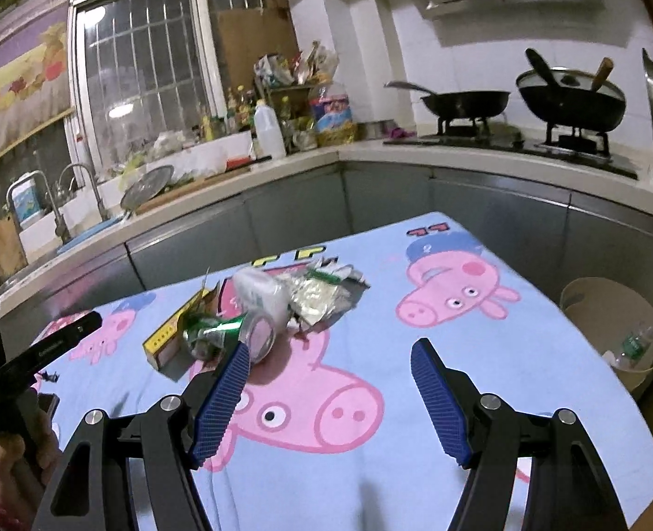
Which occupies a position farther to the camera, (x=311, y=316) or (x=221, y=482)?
(x=311, y=316)

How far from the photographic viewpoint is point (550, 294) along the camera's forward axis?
50.9 centimetres

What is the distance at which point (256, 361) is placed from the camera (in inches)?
11.06

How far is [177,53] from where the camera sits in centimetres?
109.5

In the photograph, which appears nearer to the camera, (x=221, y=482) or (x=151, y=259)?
(x=221, y=482)

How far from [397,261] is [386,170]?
1.591 feet

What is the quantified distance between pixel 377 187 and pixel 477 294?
62.5 centimetres

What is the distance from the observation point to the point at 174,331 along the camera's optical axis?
307 millimetres

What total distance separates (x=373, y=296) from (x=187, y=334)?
0.236 m

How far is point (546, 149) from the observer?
50.4 centimetres

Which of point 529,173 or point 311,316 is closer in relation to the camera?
point 311,316

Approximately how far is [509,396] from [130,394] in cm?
43.4

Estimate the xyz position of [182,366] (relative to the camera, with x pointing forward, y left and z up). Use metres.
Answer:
(0.320, 0.185, -0.128)

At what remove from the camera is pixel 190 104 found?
1249 millimetres

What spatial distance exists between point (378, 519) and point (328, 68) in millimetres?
1479

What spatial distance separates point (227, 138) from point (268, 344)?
119.1 cm

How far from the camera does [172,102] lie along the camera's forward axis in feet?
3.915

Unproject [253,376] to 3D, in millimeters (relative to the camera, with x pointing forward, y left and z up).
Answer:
(292, 80, -121)

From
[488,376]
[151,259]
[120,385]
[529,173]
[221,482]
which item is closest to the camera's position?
[221,482]

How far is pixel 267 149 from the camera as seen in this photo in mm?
1032

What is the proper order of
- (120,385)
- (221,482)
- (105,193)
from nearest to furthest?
(221,482)
(120,385)
(105,193)

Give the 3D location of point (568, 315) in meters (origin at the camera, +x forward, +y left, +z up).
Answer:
(0.342, -0.397, -0.078)

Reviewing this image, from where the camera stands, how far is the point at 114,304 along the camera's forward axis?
0.520m
